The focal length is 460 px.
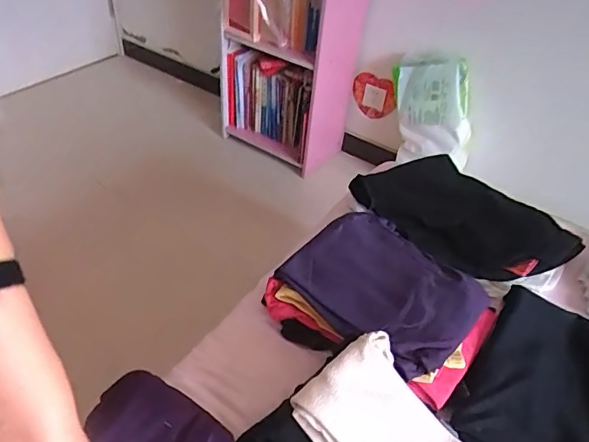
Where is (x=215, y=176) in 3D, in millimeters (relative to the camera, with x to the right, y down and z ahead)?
(-334, -187, 1925)

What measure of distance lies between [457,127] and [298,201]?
2.069ft

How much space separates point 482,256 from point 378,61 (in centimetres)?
106.7

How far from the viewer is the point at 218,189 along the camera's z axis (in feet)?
6.208

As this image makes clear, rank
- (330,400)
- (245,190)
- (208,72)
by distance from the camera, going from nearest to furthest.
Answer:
(330,400), (245,190), (208,72)

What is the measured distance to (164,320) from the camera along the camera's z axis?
197.8cm

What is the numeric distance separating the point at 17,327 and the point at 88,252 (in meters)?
1.847

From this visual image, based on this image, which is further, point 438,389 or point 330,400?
point 438,389

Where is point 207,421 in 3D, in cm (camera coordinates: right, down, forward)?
(-9.4, 21.6, 49.1)

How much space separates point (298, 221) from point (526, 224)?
3.493 ft

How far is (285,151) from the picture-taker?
186.5cm

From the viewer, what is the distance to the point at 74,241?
2032 mm

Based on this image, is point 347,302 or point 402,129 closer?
point 347,302

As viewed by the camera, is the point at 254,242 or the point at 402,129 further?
the point at 254,242

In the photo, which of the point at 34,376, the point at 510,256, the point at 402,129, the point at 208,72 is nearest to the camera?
the point at 34,376

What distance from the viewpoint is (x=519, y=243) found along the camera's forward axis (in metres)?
0.715

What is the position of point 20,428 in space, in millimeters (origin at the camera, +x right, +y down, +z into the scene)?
(-193, 146, 322)

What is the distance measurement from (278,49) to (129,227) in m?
1.023

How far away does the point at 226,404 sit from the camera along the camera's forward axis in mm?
533

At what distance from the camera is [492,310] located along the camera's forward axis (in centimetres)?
63.9

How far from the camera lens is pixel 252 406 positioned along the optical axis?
533 millimetres

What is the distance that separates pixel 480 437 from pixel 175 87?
2.269 meters

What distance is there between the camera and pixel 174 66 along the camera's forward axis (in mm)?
2381
